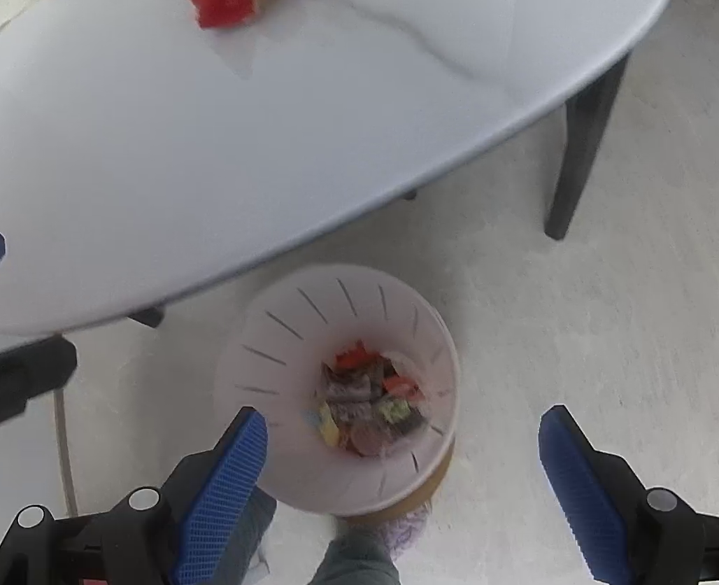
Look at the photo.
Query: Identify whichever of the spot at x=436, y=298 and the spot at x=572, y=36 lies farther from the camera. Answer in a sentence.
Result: It's the spot at x=436, y=298.
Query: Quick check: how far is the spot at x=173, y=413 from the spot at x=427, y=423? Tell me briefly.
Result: Just about 733 mm.
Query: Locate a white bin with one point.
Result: x=291, y=330
